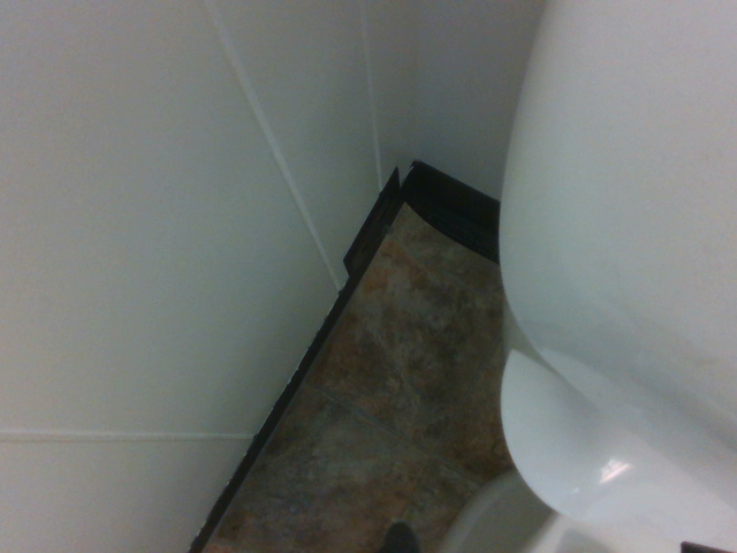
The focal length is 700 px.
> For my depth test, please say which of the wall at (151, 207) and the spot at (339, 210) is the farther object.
spot at (339, 210)
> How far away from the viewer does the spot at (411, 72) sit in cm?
59.3
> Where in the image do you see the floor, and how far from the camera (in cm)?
(392, 381), 83.2 cm
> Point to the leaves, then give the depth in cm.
no leaves in this image
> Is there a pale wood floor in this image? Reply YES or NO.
NO
